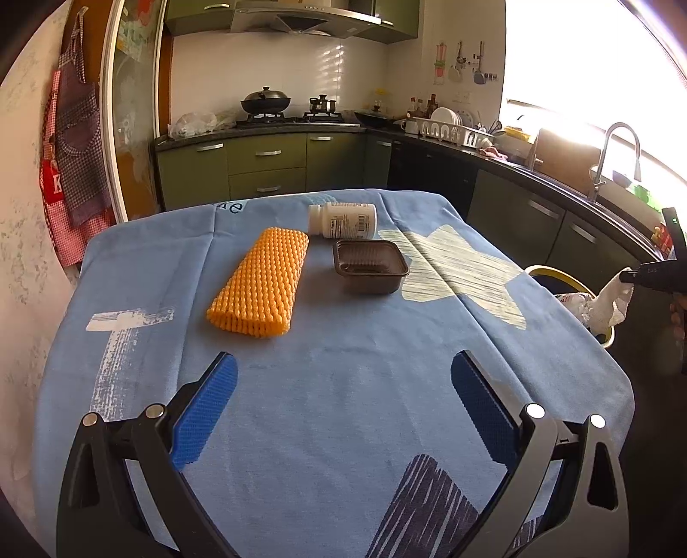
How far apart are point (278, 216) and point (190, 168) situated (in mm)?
1207

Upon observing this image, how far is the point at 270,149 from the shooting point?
1.311 meters

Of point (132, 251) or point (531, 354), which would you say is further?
point (132, 251)

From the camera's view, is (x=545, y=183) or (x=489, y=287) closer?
(x=489, y=287)

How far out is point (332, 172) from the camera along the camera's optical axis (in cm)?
154.3

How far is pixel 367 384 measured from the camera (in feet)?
0.567

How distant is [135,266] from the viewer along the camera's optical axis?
0.852 feet

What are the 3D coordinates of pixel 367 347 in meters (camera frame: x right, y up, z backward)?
(0.021, -0.050, -0.200)

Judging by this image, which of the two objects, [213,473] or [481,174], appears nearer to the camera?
[213,473]

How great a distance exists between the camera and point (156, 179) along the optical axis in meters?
1.107

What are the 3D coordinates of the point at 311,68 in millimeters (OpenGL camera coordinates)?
(-219, 1604, -1482)

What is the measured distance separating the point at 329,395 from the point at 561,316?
0.292 meters

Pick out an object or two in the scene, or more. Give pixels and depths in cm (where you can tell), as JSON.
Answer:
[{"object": "white pill bottle", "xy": [343, 220], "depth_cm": 31.1}, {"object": "orange foam net", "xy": [261, 284]}, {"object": "apron", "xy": [73, 164]}, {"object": "faucet", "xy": [603, 159]}, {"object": "blue tablecloth", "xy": [343, 343], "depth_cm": 20.2}, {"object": "bin", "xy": [558, 275], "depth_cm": 41.7}]

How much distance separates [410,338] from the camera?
209 mm

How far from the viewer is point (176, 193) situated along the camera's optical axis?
3.954ft

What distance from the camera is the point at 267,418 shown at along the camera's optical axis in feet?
0.477

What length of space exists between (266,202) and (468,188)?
34.89 inches

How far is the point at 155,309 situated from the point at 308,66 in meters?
2.061
